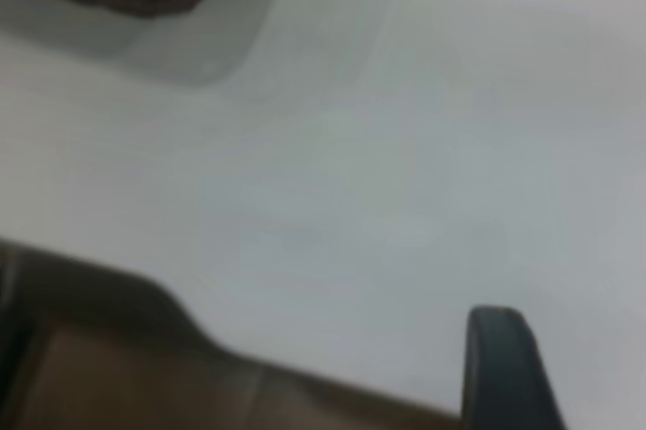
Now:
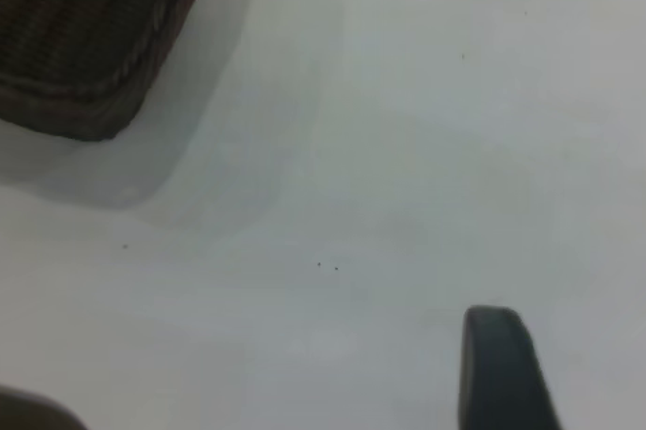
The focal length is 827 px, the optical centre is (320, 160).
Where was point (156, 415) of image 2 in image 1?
[243, 291]
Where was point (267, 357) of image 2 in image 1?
[348, 237]
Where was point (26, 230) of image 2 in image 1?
[111, 110]
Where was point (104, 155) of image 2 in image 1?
[181, 30]
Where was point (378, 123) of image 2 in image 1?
out of view
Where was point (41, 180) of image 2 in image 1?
[121, 57]
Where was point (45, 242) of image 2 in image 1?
[130, 122]
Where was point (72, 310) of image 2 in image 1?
[160, 190]
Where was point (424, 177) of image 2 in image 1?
[514, 47]
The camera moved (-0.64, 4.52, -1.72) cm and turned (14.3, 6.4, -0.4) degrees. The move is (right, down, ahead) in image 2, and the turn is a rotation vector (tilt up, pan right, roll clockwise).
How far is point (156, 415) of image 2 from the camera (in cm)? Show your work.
Same point in image 1: (243, 291)
Lens distortion: small
With the camera's turn undone = (243, 291) rotated by (-14.3, -6.4, 0.4) degrees = (137, 520)
Disparity in y = 520 − 415 = 105 px
Pixels from centre = 520 − 160 = 360 px
Depth = (focal length × move down − pixels from centre × move ahead) ÷ disparity = (827 × 4.52 − 360 × (-1.72)) ÷ 105 = (3738.04 − (-619.2)) ÷ 105 = 4357.24 ÷ 105 = 41.5 cm
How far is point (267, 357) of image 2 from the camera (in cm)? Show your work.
Same point in image 1: (348, 237)
Lens distortion: small
With the camera's turn undone = (348, 237) rotated by (-14.3, -6.4, 0.4) degrees = (253, 455)
Disparity in y = 455 − 357 = 98 px
Pixels from centre = 455 − 160 = 295 px
Depth = (focal length × move down − pixels from centre × move ahead) ÷ disparity = (827 × 4.52 − 295 × (-1.72)) ÷ 98 = (3738.04 − (-507.4)) ÷ 98 = 4245.44 ÷ 98 = 43.3 cm
